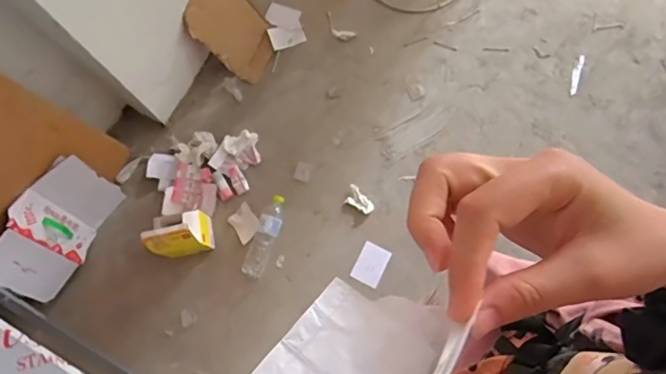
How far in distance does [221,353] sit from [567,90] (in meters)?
1.347

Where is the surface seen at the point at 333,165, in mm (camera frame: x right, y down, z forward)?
(1, -66, 1560)

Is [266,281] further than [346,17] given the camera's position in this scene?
No

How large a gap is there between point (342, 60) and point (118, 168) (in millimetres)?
780

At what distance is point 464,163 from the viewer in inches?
8.84

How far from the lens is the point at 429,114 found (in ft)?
5.619

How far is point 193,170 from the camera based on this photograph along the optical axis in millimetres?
1505

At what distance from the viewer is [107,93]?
1492 millimetres

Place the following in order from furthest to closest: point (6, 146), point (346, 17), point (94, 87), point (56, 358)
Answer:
1. point (346, 17)
2. point (94, 87)
3. point (6, 146)
4. point (56, 358)

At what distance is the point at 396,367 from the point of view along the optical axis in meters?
0.210

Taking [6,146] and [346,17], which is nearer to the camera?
[6,146]

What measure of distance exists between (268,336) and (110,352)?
0.445 metres

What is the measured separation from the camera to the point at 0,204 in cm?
124.5

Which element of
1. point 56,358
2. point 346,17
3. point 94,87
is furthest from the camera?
point 346,17

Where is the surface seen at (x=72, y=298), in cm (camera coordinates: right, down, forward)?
(-76.0, 32.4, 146.0)

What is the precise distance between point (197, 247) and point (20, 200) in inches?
17.97

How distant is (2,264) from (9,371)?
43.7cm

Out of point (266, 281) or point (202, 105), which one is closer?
point (266, 281)

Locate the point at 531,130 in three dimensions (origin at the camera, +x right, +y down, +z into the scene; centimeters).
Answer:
(63.4, -18.0, 159.6)

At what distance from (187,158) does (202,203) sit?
0.477ft

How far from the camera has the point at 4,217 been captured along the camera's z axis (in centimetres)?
126.1

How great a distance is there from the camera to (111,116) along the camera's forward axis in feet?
5.187

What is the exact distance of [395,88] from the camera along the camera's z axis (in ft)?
5.354
